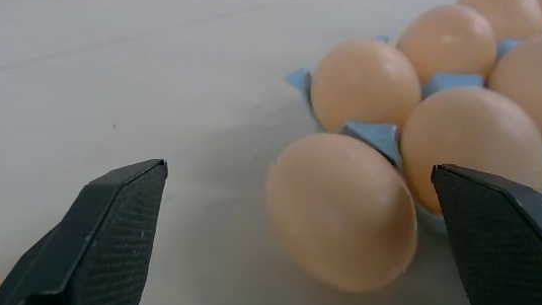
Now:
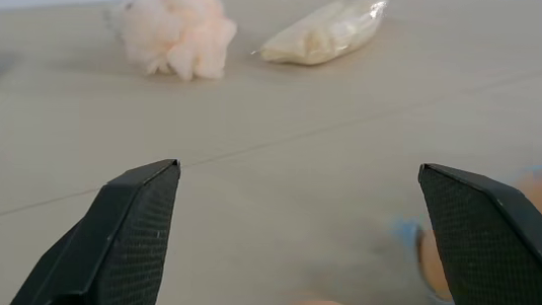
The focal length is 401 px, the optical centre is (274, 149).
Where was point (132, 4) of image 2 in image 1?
out of view
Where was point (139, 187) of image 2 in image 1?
on the gripper
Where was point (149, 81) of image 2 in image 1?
out of view
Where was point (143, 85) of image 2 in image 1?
out of view
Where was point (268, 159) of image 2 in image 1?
[163, 43]
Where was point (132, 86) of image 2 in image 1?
out of view
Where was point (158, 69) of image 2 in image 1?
out of view
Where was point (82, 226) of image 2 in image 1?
on the gripper
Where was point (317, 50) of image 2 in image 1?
out of view
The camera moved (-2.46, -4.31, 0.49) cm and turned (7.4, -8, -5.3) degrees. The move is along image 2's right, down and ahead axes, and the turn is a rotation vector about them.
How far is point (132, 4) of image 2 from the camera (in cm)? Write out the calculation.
Match in image 1: out of view, so can't triangulate
Depth by eye ≈ 30.5 cm
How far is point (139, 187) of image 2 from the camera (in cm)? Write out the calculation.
Match in image 1: it moves with the camera, so can't triangulate
Depth by eye ≈ 7.5 cm
